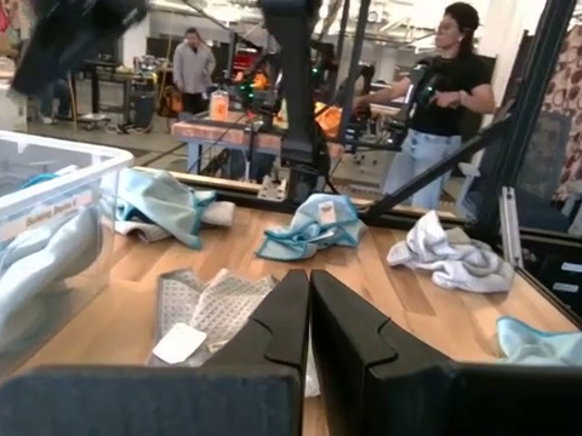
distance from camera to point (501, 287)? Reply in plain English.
In camera coordinates, point (501, 287) has a depth of 560 mm.
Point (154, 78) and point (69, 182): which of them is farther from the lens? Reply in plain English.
Of point (154, 78) and point (69, 182), the one with the larger depth is point (154, 78).
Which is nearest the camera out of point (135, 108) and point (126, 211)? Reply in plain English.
Checking point (135, 108) against point (126, 211), the one with less depth is point (126, 211).
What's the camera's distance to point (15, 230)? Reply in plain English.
The distance between the lens and point (15, 230) is 262 mm.
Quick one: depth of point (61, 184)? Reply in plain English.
The image puts point (61, 184) at a depth of 293 mm.
